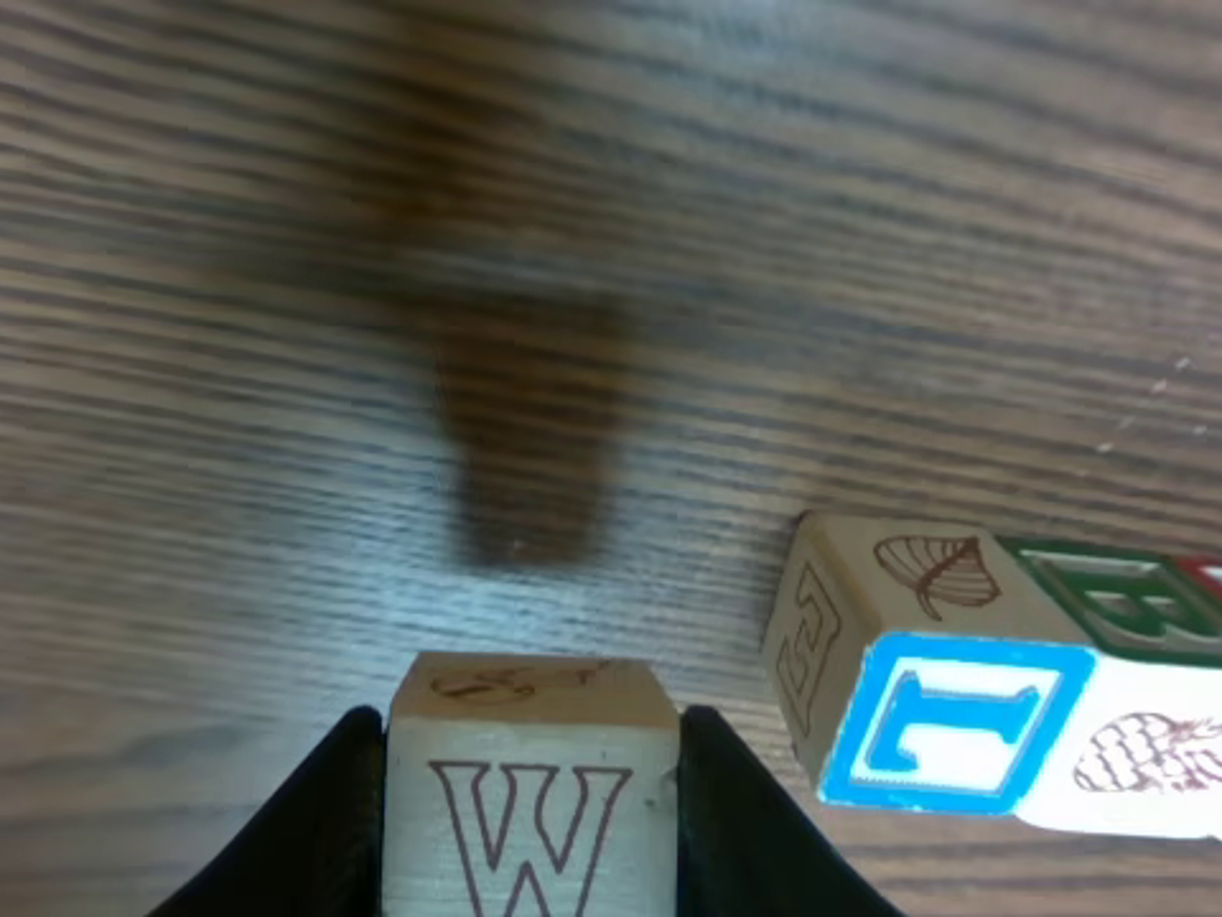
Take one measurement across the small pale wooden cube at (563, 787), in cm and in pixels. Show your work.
True size ≈ 2.9 cm
Edge pixels: (387, 784), (674, 789)
Size in pixels = √((674 − 387)² + (789 − 784)²) = 287 px
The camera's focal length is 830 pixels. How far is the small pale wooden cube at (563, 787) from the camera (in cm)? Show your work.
Depth = focal length × true size / size in pixels = 830 × 2.9 / 287 = 8.4 cm
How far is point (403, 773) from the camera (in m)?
0.082
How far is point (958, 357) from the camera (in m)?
0.117
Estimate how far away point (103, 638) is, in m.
0.139
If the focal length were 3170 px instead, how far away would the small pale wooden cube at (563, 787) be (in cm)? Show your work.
Depth = focal length × true size / size in pixels = 3170 × 2.9 / 287 = 32.0 cm
